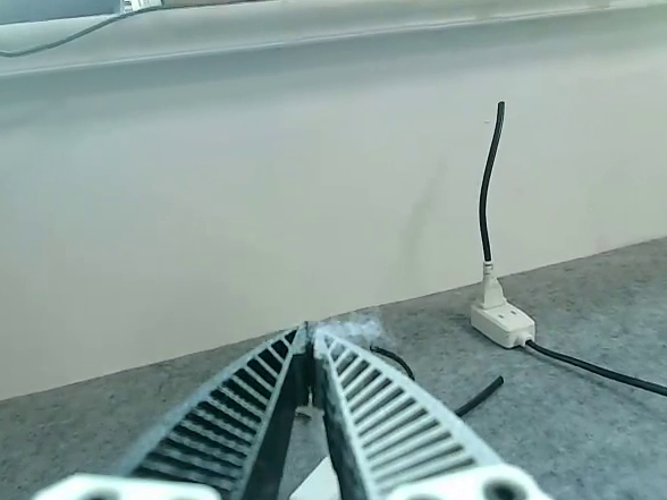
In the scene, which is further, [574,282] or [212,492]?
[574,282]

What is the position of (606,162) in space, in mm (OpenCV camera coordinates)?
(292, -93, 550)

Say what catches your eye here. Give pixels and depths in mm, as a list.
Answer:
- pale wall [315, 188]: 465 mm

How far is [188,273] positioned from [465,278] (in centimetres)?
28.3

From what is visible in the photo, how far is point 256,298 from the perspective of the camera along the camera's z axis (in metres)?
0.479

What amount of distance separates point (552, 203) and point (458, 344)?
0.710 feet

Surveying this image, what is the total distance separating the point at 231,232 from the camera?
45.3 centimetres

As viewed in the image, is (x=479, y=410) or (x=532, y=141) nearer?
(x=479, y=410)

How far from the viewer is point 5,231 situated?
0.398 meters

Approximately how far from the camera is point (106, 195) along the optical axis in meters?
0.412

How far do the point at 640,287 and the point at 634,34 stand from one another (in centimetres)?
25.0

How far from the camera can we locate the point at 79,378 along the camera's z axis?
1.458ft

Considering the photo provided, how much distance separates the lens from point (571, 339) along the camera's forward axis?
41.5cm

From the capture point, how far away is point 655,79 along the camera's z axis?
1.755 ft

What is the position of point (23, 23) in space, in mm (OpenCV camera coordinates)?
(-216, -158, 360)

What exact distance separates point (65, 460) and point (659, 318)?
0.468 meters

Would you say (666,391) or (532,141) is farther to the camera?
(532,141)

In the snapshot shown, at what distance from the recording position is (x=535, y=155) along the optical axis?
52.2 cm
